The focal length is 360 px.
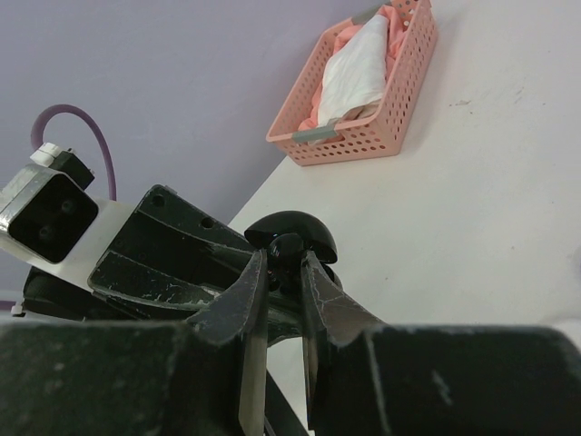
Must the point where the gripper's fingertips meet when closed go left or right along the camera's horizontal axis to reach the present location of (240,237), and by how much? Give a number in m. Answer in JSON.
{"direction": "left", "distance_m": 0.026}

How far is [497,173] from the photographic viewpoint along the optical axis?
38.5 centimetres

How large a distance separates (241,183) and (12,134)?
1.215ft

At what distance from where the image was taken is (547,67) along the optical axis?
42.1 centimetres

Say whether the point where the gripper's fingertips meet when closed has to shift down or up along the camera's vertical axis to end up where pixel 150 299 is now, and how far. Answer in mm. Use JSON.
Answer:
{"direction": "down", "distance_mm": 25}

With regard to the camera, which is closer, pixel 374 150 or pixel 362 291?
pixel 362 291

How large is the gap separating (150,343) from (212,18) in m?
0.65

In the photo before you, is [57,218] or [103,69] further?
[103,69]

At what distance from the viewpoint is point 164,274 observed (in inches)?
7.46

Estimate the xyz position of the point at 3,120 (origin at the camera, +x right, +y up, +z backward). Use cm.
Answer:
(-40.2, 13.8, -49.1)

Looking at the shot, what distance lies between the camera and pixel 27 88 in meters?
0.49

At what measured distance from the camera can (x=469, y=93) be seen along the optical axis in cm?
47.7

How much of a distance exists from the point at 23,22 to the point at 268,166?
433 mm

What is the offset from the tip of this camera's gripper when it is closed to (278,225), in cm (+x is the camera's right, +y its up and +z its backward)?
(-0.3, 1.4, -0.5)

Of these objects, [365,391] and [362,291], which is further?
[362,291]

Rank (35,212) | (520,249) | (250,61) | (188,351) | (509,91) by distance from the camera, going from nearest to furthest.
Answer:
(188,351) → (35,212) → (520,249) → (509,91) → (250,61)

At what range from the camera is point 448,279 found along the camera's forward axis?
1.157 ft

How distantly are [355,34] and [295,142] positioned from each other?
0.799 feet

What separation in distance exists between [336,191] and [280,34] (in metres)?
0.32

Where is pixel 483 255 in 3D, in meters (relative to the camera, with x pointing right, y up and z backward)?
(0.189, -0.036, -0.344)

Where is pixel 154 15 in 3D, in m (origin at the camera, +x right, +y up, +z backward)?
(-0.207, 0.310, -0.534)

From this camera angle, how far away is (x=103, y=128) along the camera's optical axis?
21.88 inches

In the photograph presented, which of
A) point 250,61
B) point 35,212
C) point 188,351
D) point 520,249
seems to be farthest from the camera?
point 250,61

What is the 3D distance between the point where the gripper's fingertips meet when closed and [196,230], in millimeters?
76

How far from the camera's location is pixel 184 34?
56.4 centimetres

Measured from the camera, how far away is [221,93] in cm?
62.8

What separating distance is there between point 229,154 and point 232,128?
5.0cm
